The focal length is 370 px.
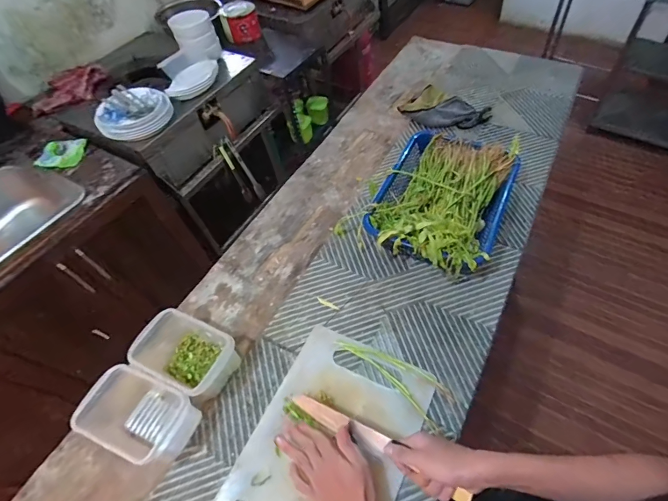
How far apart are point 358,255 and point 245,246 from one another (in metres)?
0.266

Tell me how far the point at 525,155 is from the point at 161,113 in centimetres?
111.3

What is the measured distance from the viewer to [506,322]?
1583 mm

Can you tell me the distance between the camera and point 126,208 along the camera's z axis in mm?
1240

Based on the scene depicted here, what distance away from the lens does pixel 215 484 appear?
61.2 centimetres

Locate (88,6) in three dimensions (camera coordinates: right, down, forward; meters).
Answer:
(-0.908, -0.916, 1.519)

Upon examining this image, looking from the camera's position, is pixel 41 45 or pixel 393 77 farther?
pixel 41 45

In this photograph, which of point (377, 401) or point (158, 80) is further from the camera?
point (158, 80)

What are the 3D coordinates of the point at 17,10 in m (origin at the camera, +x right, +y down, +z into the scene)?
(-1.045, -0.804, 1.384)

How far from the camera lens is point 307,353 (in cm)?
70.8

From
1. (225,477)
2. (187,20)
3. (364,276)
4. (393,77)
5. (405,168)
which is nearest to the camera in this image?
(225,477)

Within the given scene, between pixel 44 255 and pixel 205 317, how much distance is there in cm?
63.2

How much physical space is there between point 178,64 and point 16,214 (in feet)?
2.410

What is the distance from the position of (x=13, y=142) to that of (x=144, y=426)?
1126mm

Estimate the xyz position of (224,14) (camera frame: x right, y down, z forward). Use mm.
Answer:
(-433, -957, 1576)

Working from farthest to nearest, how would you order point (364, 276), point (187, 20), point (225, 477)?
point (187, 20) → point (364, 276) → point (225, 477)

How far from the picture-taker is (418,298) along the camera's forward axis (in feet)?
2.404

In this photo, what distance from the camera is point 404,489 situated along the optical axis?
1.832 ft

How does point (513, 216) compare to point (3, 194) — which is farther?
point (3, 194)

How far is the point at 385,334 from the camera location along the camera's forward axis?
703mm

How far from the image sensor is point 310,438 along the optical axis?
58.2 centimetres

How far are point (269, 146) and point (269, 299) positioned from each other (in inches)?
46.15

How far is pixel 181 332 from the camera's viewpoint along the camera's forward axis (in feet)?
2.549
